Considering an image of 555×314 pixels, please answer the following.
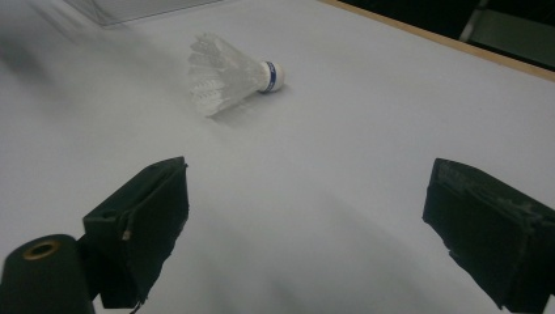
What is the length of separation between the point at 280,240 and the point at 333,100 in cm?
15.1

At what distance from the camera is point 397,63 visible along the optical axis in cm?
32.4

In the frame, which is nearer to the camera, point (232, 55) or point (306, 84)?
point (232, 55)

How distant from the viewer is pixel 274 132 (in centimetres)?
22.2

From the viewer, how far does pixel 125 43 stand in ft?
1.014

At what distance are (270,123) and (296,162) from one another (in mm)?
47

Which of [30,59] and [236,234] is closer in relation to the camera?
[236,234]

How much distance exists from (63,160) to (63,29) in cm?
22.4

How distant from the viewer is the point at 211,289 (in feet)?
0.447

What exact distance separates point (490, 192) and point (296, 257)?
0.102 m

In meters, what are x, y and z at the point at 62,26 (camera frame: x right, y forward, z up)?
(-0.248, 0.326, 0.152)

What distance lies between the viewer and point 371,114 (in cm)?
25.0

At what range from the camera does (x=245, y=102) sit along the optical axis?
24.9cm

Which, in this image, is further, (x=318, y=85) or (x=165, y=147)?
(x=318, y=85)

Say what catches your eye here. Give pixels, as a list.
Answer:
- blue band (272, 76)

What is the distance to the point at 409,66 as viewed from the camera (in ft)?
1.058

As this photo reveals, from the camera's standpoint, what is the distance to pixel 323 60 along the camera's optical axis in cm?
31.6

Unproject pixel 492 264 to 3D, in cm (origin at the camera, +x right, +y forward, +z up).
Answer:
(5.3, 6.9, -2.6)
